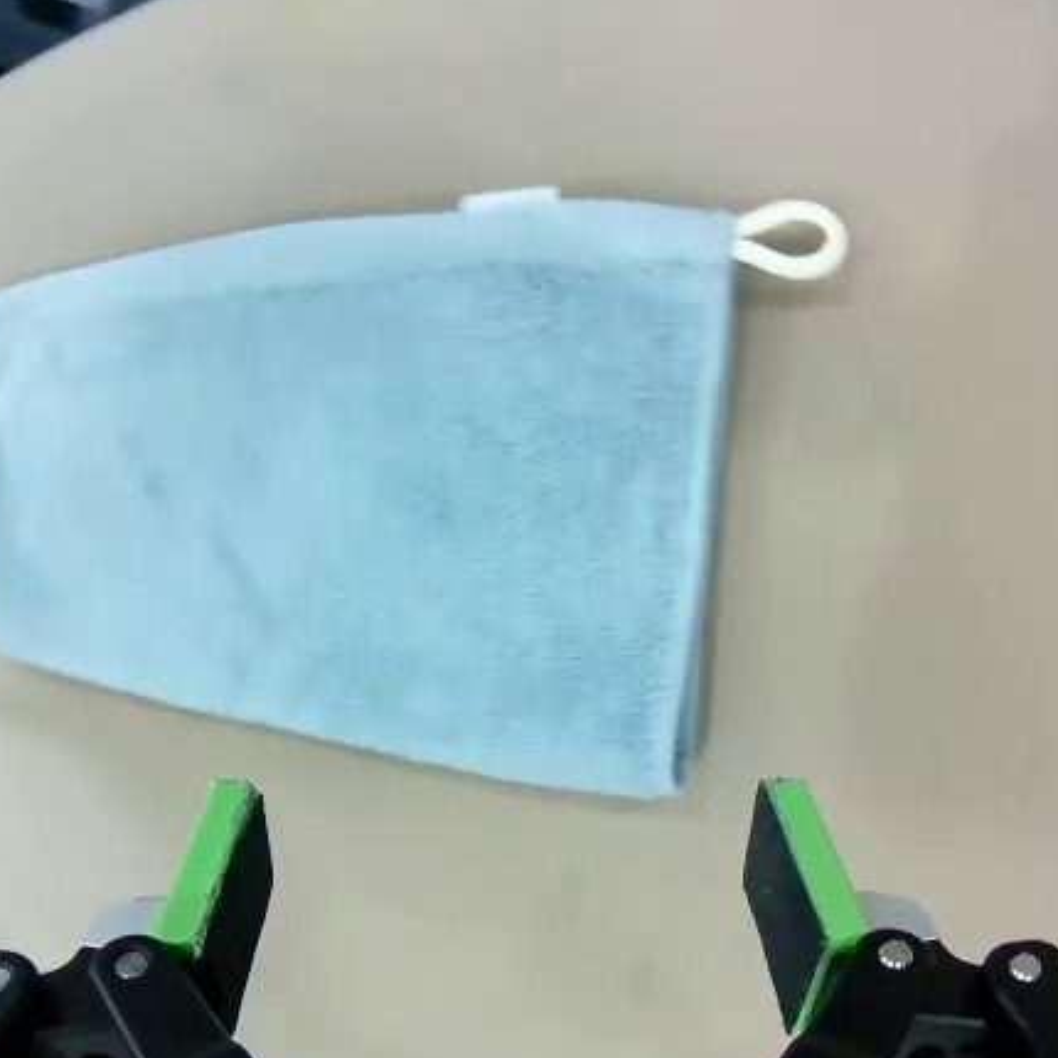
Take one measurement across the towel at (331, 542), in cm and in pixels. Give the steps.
True size ≈ 18.4 cm
Opposite edges: (313, 734), (362, 219)
Apparent size = √((362 − 313)² + (734 − 219)²) = 517 px
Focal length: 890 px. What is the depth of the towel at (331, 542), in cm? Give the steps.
Distance from the camera = focal length × true size ÷ apparent size = 890 × 18.4 ÷ 517 = 31.7 cm
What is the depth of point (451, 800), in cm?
30.0
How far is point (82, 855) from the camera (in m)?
0.41
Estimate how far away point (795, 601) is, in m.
0.24
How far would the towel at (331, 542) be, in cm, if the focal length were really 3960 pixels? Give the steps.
Distance from the camera = focal length × true size ÷ apparent size = 3960 × 18.4 ÷ 517 = 140.9 cm
